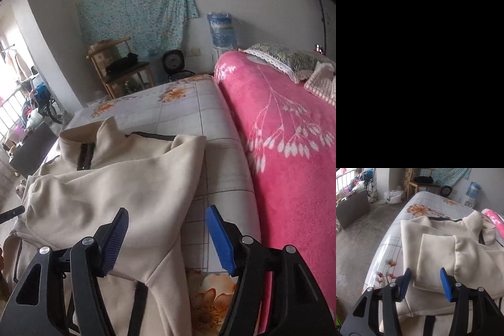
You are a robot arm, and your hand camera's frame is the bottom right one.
Relative to the camera, the folded sleeve at <435, 258> sits at a depth of 0.13 m.
Between the spot at <471, 245> and the spot at <492, 229>, the greater distance from the camera belongs to the spot at <492, 229>.
The estimated depth of the spot at <394, 264> from the camera is 0.15 m.
Along the camera's viewing axis, the spot at <480, 226> is 0.19 m out.
In the comparison between the spot at <407, 230> and the spot at <467, 200>, the closer to the camera is the spot at <407, 230>.
The camera sees the spot at <479, 261> at a depth of 0.14 m.
